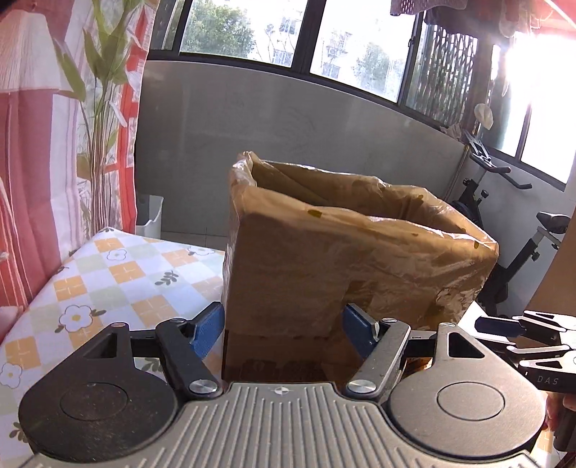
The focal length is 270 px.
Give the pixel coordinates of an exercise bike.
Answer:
[520,262]

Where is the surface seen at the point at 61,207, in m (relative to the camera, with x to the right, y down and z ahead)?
(-0.418, -0.070, 0.382)

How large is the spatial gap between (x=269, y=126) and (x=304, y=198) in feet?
3.721

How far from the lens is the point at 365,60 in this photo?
4.485ft

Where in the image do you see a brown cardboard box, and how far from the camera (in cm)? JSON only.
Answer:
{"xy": [324, 259], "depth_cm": 20.6}

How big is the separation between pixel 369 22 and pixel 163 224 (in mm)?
1836

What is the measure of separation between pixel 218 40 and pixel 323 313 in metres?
1.564

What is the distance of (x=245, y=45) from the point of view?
1208mm

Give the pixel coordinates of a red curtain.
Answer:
[43,180]

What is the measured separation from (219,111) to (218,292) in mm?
1157

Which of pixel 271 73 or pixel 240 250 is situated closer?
pixel 240 250

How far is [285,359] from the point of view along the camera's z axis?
0.876 ft

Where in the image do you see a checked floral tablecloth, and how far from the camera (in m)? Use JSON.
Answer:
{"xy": [108, 280], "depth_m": 0.376}

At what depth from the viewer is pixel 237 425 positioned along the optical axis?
0.149 feet

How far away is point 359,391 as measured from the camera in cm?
5.7

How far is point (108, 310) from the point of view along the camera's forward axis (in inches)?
12.81

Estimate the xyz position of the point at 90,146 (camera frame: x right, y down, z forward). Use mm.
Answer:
(-404, -208, 437)

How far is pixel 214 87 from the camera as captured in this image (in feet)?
3.893

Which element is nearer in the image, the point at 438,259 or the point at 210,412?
the point at 210,412

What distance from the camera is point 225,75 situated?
1.165m

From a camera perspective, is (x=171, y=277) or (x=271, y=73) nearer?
(x=171, y=277)
